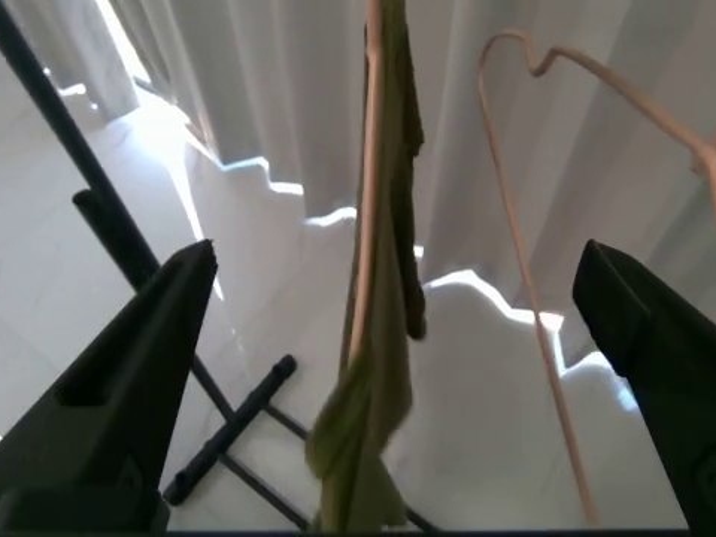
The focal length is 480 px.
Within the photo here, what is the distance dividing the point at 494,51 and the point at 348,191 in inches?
25.91

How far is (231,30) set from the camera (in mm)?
1188

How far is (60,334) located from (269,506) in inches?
28.26

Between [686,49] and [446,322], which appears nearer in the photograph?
[686,49]

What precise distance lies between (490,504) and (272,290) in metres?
0.750

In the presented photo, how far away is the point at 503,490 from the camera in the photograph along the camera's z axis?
1.026 meters

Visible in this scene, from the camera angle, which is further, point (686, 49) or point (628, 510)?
point (628, 510)

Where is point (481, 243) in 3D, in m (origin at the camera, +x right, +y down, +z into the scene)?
(0.309, -0.062, 1.205)

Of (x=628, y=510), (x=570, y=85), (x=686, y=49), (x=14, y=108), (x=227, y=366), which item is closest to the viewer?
(x=686, y=49)

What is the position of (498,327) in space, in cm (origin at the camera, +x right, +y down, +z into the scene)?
(36.6, 15.2, 124.5)

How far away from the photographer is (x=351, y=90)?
3.597ft

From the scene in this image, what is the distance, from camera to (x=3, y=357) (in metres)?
1.216

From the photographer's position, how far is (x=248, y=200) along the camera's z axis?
151.8 cm

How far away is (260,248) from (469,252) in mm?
597

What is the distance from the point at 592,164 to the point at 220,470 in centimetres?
97.2

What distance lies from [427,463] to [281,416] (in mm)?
346

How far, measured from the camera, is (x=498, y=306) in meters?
1.271

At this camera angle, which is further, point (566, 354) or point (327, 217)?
point (327, 217)

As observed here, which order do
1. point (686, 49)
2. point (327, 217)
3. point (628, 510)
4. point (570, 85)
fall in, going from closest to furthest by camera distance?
point (686, 49) → point (570, 85) → point (628, 510) → point (327, 217)

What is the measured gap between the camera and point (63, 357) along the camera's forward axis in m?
1.219

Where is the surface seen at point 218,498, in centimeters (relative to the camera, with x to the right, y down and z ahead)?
(-29.6, 49.0, 102.0)

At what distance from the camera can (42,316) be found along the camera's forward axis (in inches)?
50.63

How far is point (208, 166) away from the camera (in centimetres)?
161.1
